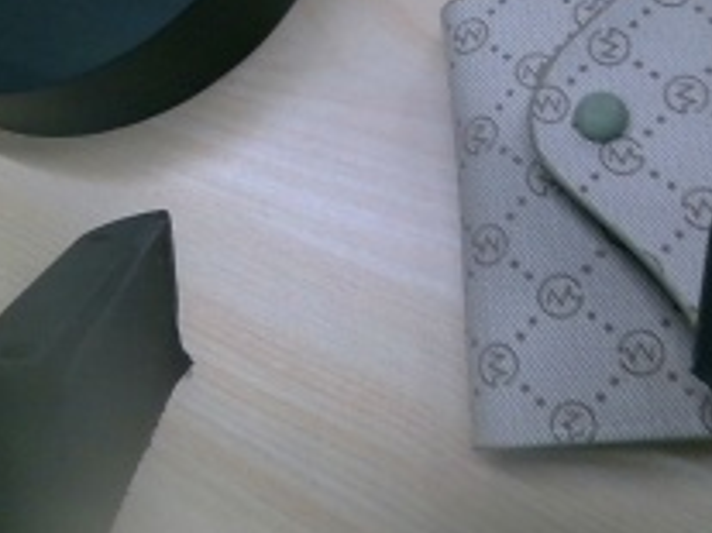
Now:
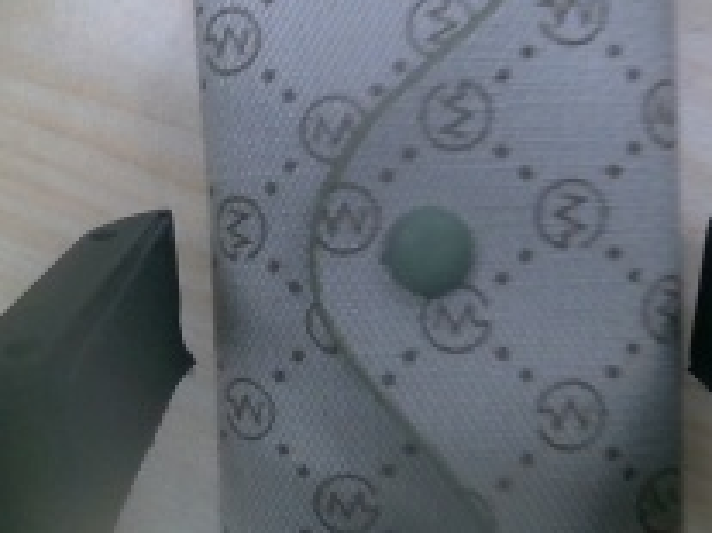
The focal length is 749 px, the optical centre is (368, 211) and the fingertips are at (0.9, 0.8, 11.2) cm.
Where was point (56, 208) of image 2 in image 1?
[350, 174]
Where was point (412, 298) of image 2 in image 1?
[593, 145]
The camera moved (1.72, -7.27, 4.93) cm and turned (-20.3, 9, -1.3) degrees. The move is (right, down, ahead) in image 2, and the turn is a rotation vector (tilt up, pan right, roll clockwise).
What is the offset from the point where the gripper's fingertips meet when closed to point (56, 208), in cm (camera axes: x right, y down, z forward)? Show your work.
Same point in image 1: (350, 174)
Lens distortion: small
Without the rotation = (350, 174) rotated by (20.3, -9, 1.3) degrees = (227, -115)
Shift in y = -115 - 208 = -323 px
Pixels from centre = -115 - 211 = -326 px
Depth = (focal length * move down - pixels from centre * move ahead) / shift = (749 * (-7.27) - (-326) * 4.93) / (-323) = (-5445.23 - (-1607.18)) / (-323) = -3838.05 / (-323) = 11.9 cm
Right of the camera = (x - centre x) * depth / focal length = (56 - 368) * 11.9 / 749 = -5.0 cm
Down from the camera = (y - centre y) * depth / focal length = (208 - 211) * 11.9 / 749 = 0.0 cm
Offset = (right, down, depth) - fingertips = (-5.0, 0.0, 11.9) - (0.9, 0.8, 11.2) = (-5.9, -0.8, 0.7) cm
Between the fingers? no
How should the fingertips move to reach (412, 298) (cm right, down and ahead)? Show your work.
Same point in image 1: (593, 145)
Lens distortion: small
Without the rotation = (593, 145) rotated by (20.3, -9, 1.3) degrees = (489, -132)
Shift in y = -132 - 298 = -430 px
Pixels from centre = -132 - 211 = -343 px
Depth = (focal length * move down - pixels from centre * move ahead) / shift = (749 * (-7.27) - (-343) * 4.93) / (-430) = (-5445.23 - (-1690.99)) / (-430) = -3754.24 / (-430) = 8.7 cm
Right of the camera = (x - centre x) * depth / focal length = (412 - 368) * 8.7 / 749 = 0.5 cm
Down from the camera = (y - centre y) * depth / focal length = (298 - 211) * 8.7 / 749 = 1.0 cm
Offset = (right, down, depth) - fingertips = (0.5, 1.0, 8.7) - (0.9, 0.8, 11.2) = (-0.4, 0.2, -2.5) cm
Between the fingers? yes
